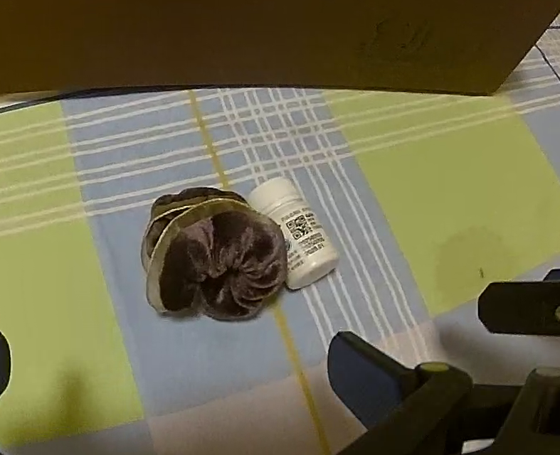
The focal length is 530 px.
Of the dark velvet scrunchie @ (217, 260) and pixel (448, 422), nearest the camera position is pixel (448, 422).
Going straight from the small white pill bottle @ (295, 232) to the brown cardboard box @ (242, 1) covers 11 cm.
The camera sees pixel (67, 281) at a depth of 23 cm.
In this image, the depth of the brown cardboard box @ (242, 1) is roughly 23 cm.
The range from the camera to the small white pill bottle @ (295, 232) is 23 cm.
The vector from the dark velvet scrunchie @ (217, 260) to pixel (408, 293) has a length of 11 cm.
Pixel (256, 72) sits 28 cm from the camera.
